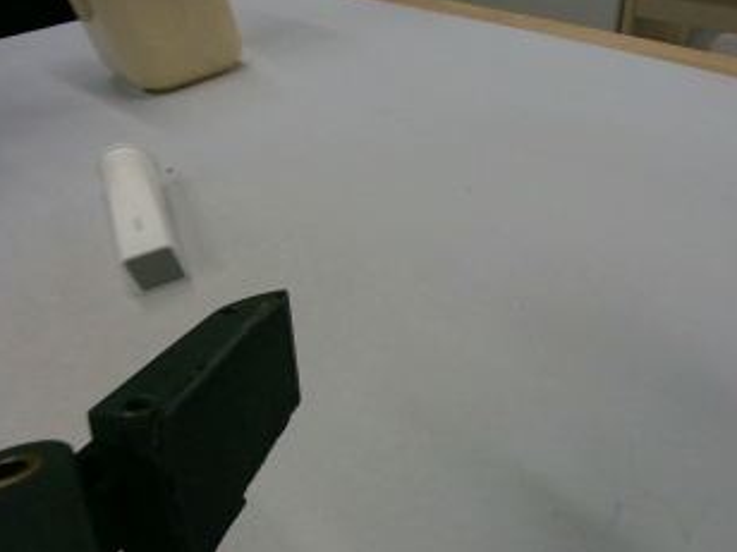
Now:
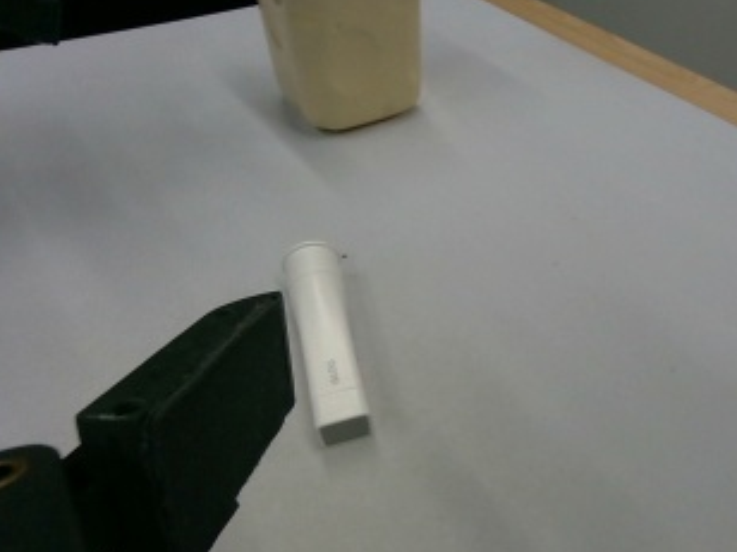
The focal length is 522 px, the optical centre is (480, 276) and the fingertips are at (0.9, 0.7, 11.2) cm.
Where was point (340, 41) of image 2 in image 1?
[148, 4]
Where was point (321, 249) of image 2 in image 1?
[134, 150]
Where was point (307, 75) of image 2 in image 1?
[120, 38]
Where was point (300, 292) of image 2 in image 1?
[112, 182]
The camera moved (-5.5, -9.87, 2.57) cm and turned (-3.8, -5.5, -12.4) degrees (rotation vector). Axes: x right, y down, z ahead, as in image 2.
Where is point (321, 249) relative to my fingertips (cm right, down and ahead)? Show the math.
In image 1: (134, 150)
Lens distortion: small
With the camera's turn undone = (134, 150) rotated by (3.8, 5.5, 12.4) degrees = (232, 56)
Shift in y = 56 - 249 = -193 px
Pixels from centre = 56 - 276 = -220 px
Depth = (focal length × move down - pixels from centre × move ahead) / shift = (522 × (-9.87) - (-220) × 2.57) / (-193) = (-5152.14 - (-565.4)) / (-193) = -4586.74 / (-193) = 23.8 cm
Right of the camera = (x - centre x) × depth / focal length = (321 - 480) × 23.8 / 522 = -7.2 cm
Down from the camera = (y - centre y) × depth / focal length = (249 - 276) × 23.8 / 522 = -1.2 cm
Offset = (right, down, depth) - fingertips = (-7.2, -1.2, 23.8) - (0.9, 0.7, 11.2) = (-8.1, -1.9, 12.6) cm
Between the fingers? no
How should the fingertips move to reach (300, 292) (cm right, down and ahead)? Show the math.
In image 1: (112, 182)
Lens distortion: small
With the camera's turn undone = (112, 182) rotated by (3.8, 5.5, 12.4) degrees = (207, 83)
Shift in y = 83 - 292 = -209 px
Pixels from centre = 83 - 276 = -193 px
Depth = (focal length × move down - pixels from centre × move ahead) / shift = (522 × (-9.87) - (-193) × 2.57) / (-209) = (-5152.14 - (-496.01)) / (-209) = -4656.13 / (-209) = 22.3 cm
Right of the camera = (x - centre x) × depth / focal length = (300 - 480) × 22.3 / 522 = -7.7 cm
Down from the camera = (y - centre y) × depth / focal length = (292 - 276) × 22.3 / 522 = 0.7 cm
Offset = (right, down, depth) - fingertips = (-7.7, 0.7, 22.3) - (0.9, 0.7, 11.2) = (-8.6, 0.0, 11.1) cm
Between the fingers? no
